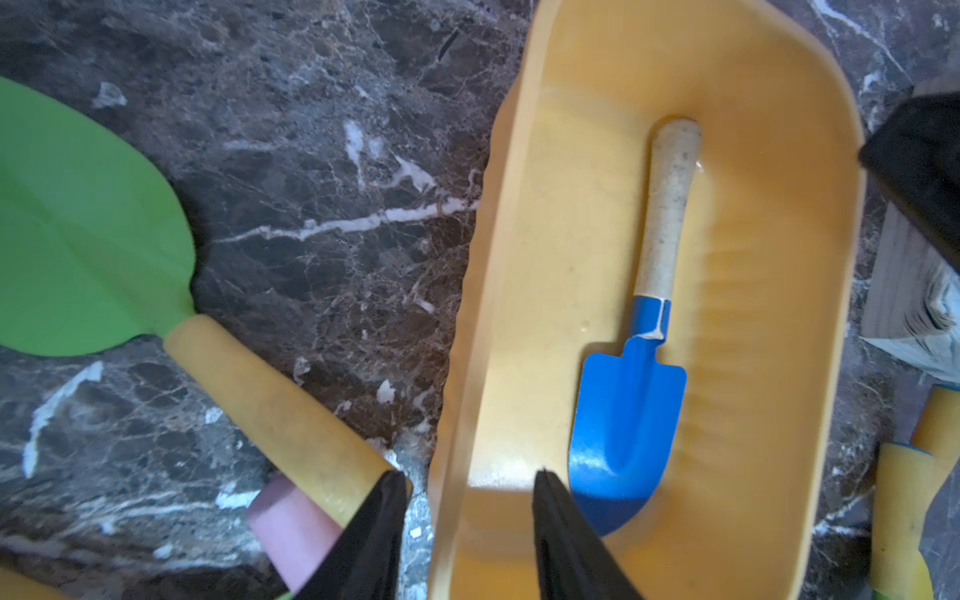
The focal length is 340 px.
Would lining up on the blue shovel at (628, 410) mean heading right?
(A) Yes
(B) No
A
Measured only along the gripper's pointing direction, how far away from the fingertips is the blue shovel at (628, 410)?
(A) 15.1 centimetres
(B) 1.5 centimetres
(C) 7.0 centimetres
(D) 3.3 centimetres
C
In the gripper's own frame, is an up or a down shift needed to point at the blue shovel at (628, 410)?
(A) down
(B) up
A
